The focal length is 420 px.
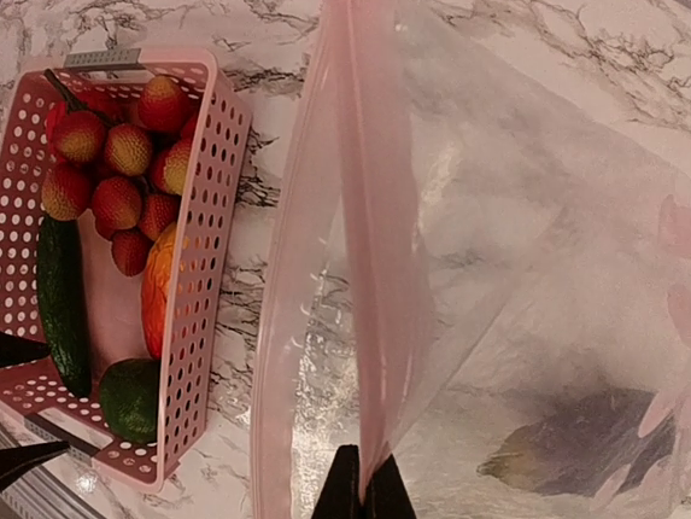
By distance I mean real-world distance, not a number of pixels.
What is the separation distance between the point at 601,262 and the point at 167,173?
306 millimetres

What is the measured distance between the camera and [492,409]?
280 millimetres

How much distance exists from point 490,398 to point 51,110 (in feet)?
1.361

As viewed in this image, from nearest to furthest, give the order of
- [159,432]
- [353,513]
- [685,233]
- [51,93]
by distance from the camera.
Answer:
[353,513]
[159,432]
[685,233]
[51,93]

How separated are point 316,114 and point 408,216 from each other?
0.335ft

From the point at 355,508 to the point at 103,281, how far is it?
33.3 centimetres

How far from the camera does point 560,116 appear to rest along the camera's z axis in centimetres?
26.7

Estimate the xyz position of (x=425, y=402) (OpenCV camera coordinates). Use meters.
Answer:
(0.058, 0.104, 0.287)

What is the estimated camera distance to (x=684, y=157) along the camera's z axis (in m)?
0.250

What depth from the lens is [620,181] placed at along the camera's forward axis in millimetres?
261

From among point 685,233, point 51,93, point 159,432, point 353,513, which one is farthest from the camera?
point 51,93

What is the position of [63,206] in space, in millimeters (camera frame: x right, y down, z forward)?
(-187, -34, 231)

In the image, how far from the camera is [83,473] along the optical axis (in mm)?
342

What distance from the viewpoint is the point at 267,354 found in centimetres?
30.4

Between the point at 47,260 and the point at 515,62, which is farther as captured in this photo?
the point at 47,260

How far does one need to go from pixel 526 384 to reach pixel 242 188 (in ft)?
0.839

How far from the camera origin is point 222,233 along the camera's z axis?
0.955 ft

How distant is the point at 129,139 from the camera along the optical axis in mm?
243

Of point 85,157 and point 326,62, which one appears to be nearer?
point 85,157

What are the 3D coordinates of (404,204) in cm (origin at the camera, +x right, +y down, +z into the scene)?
(4.1, -3.8, 28.7)

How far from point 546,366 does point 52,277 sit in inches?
15.91

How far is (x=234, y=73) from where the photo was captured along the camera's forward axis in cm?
30.5

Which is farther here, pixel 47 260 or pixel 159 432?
pixel 47 260
